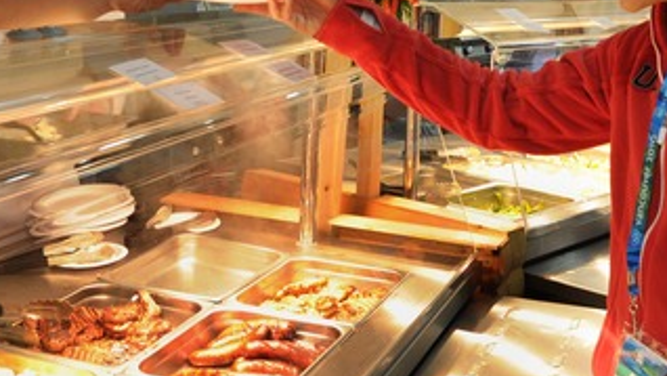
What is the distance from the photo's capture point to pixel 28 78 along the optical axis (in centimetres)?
190

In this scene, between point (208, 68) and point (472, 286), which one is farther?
point (472, 286)

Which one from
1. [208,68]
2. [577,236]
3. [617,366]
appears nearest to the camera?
[617,366]

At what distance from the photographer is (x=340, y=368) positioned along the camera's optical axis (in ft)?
7.33

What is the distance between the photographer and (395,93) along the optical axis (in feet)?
7.98

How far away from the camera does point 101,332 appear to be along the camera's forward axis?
94.6 inches

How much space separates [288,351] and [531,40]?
6.92ft

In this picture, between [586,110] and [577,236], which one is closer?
[586,110]

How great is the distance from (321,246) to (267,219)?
0.65ft

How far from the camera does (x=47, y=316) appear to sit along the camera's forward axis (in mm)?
2407

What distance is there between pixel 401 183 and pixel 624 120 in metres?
1.70

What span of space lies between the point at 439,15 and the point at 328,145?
1.11 m

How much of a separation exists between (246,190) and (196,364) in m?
0.79

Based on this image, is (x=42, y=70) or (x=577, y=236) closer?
(x=42, y=70)

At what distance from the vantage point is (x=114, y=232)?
2.87 meters

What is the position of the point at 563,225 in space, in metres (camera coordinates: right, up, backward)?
(0.78, -0.13, -3.58)

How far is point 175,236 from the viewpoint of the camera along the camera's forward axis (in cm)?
302

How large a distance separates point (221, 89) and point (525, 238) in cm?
132

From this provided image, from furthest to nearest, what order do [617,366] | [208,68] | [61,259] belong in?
[61,259] → [208,68] → [617,366]

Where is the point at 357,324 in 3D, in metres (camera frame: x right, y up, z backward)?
(0.06, -0.33, -2.50)

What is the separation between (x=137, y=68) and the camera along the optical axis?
2098 mm

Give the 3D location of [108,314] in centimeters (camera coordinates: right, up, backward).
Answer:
(-56, -31, -250)

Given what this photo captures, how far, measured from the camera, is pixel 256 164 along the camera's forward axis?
2.98 m
